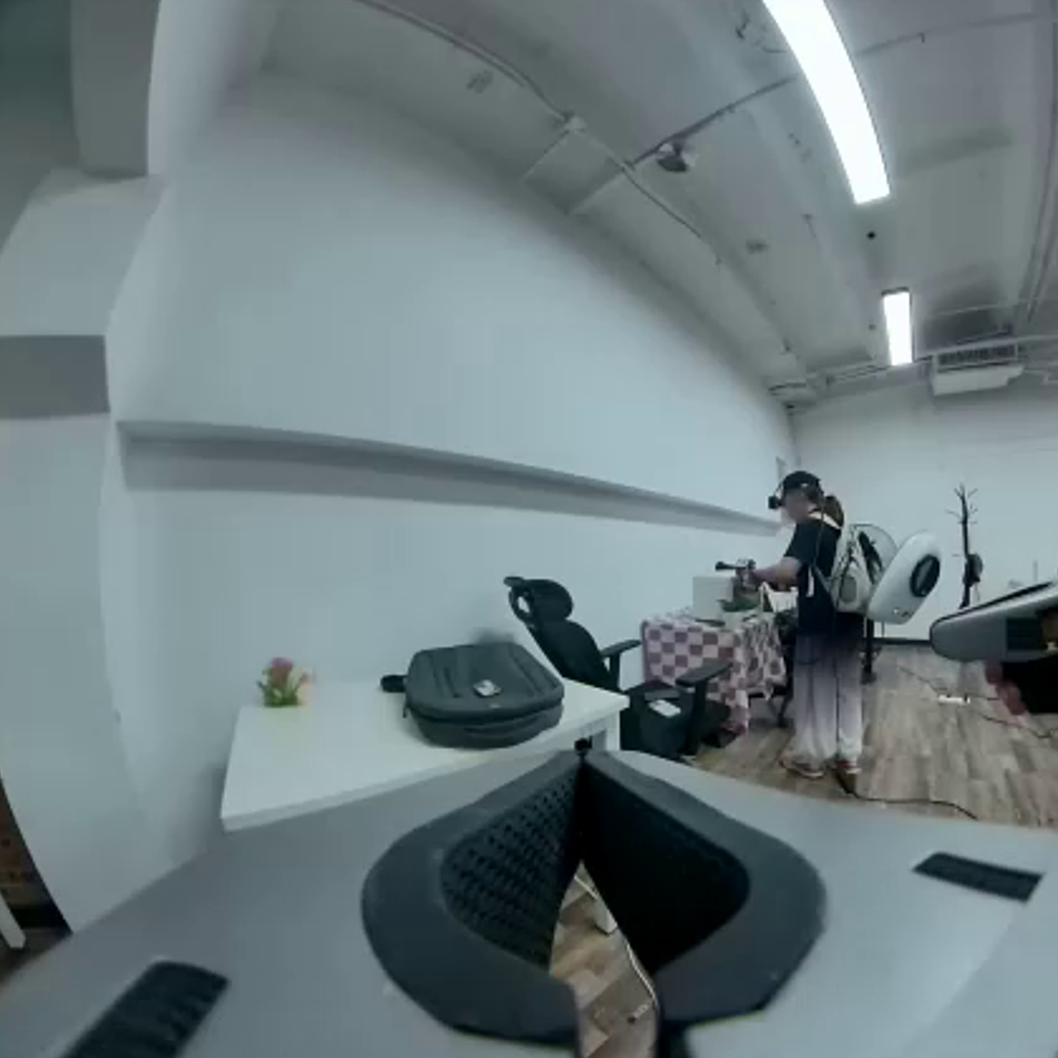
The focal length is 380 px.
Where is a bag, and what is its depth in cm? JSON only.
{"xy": [510, 709], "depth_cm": 67.3}
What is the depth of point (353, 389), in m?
1.03
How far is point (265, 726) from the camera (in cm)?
63.4
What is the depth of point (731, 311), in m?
2.81
